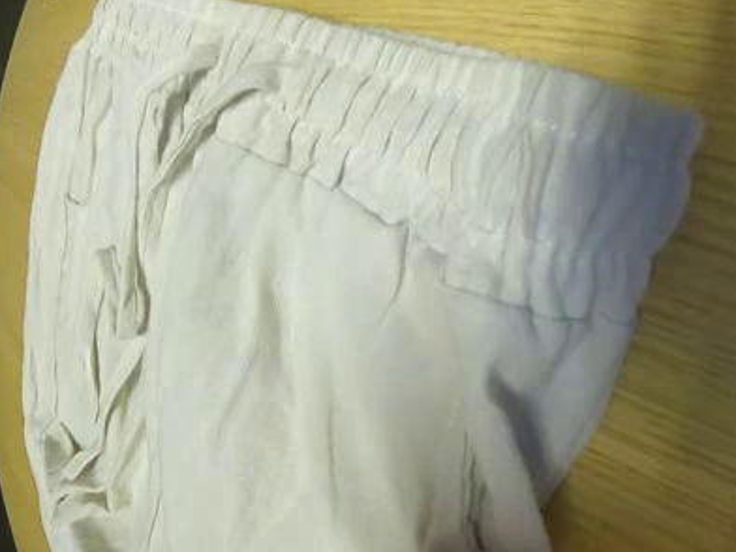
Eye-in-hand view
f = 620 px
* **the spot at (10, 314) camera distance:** 18.1 in
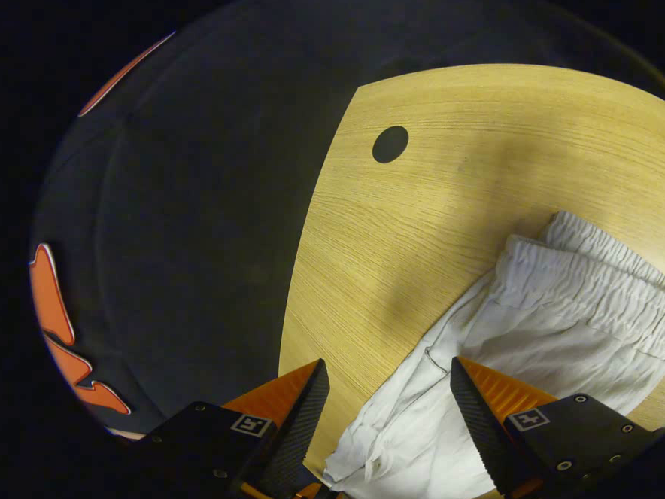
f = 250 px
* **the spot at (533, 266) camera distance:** 5.1 in
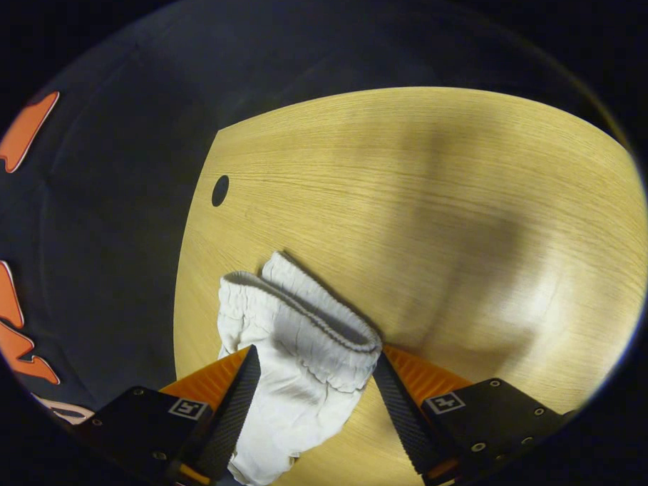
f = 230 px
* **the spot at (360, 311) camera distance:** 6.5 in
